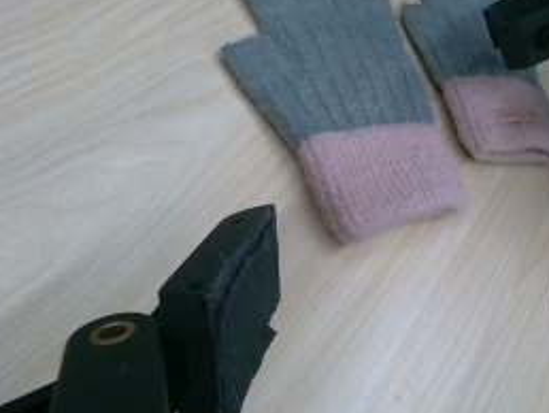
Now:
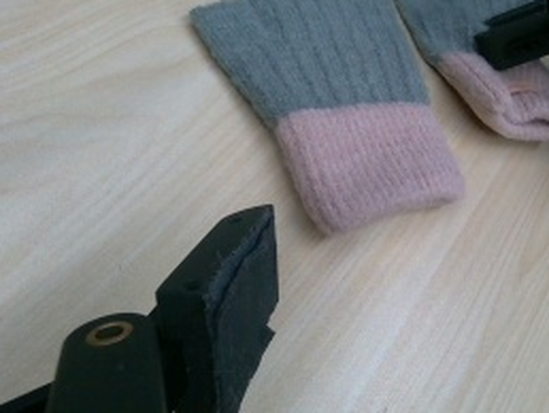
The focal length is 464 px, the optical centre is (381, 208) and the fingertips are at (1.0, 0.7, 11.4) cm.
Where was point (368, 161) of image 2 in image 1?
[380, 177]
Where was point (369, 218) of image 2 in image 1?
[381, 227]
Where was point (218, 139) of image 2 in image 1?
[247, 160]
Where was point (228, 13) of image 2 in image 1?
[254, 48]
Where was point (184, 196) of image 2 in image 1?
[220, 211]
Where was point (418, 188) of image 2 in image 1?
[424, 200]
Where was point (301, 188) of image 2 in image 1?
[321, 202]
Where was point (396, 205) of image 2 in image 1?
[405, 215]
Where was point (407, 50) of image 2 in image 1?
[413, 74]
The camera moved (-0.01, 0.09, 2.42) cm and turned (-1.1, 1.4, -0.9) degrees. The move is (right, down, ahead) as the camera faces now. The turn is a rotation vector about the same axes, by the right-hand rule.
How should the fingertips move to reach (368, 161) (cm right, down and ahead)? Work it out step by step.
Match in image 1: (380, 177)
Lens distortion: small
Corrected for the turn = (380, 177) rotated by (1.1, -1.4, 0.9) degrees = (369, 168)
Shift in y = 168 - 161 = 7 px, too small to triangulate
Depth by eye ~ 19.3 cm
Right of the camera = (x - centre x) * depth / focal length = (368 - 381) * 19.3 / 464 = -0.5 cm
Down from the camera = (y - centre y) * depth / focal length = (161 - 208) * 19.3 / 464 = -2.0 cm
Offset = (right, down, depth) - fingertips = (-0.5, -2.0, 19.3) - (1.0, 0.7, 11.4) = (-1.5, -2.7, 7.9) cm
Would the fingertips close on that exact spot? no
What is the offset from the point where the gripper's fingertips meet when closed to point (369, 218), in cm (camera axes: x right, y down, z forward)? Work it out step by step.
Match in image 1: (381, 227)
Lens distortion: small
Corrected for the turn = (381, 227) rotated by (1.1, -1.4, 0.9) degrees = (369, 218)
Shift in x = 369 - 369 = 0 px, too small to triangulate
Depth by eye ~ 18.4 cm
Right of the camera = (x - centre x) * depth / focal length = (369 - 381) * 18.4 / 464 = -0.5 cm
Down from the camera = (y - centre y) * depth / focal length = (218 - 208) * 18.4 / 464 = 0.4 cm
Offset = (right, down, depth) - fingertips = (-0.5, 0.4, 18.4) - (1.0, 0.7, 11.4) = (-1.5, -0.3, 7.0) cm
Would the fingertips close on that exact spot? no
